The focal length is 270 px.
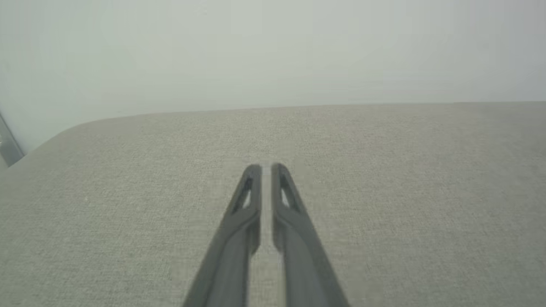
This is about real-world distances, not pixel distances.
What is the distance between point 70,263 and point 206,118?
300 mm

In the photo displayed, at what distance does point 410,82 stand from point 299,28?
314mm

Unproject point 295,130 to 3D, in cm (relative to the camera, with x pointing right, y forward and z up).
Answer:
(3.4, 39.9, 3.4)

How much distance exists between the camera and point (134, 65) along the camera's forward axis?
65.5cm

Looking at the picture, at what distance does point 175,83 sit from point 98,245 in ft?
1.687

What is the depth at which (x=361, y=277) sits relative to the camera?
0.208m

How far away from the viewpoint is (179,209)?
0.272 metres

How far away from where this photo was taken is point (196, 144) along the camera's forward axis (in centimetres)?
38.0

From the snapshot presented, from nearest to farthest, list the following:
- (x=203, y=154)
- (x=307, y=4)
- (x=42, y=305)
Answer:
(x=42, y=305)
(x=203, y=154)
(x=307, y=4)

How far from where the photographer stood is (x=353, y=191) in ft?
0.917

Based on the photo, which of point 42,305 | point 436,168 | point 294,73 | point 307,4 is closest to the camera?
point 42,305

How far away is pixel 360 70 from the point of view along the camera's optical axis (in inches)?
25.92

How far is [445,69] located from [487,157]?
43.8cm

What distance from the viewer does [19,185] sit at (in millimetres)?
339

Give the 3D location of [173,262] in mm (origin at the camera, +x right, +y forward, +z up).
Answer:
(-83, 225, -91)

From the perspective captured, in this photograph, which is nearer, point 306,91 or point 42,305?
point 42,305

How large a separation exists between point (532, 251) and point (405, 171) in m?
0.127

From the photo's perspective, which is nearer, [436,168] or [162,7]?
[436,168]

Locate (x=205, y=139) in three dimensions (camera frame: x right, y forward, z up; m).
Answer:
(-0.098, 0.395, 0.021)

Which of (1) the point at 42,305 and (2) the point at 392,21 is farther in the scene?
(2) the point at 392,21

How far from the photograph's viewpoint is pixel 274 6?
0.584 m

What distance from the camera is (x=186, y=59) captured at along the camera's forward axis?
2.123ft

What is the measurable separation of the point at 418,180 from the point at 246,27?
0.497 metres
